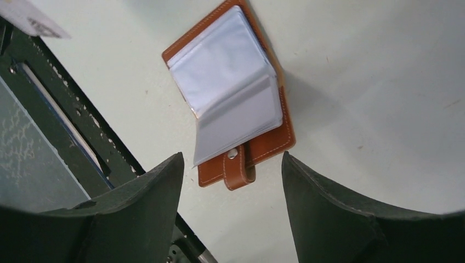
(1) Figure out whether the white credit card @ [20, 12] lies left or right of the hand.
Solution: left
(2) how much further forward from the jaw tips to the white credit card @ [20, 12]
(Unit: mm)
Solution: about 109 millimeters
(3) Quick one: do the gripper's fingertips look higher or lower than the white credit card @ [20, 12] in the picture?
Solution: lower
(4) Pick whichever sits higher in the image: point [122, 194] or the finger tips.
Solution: the finger tips
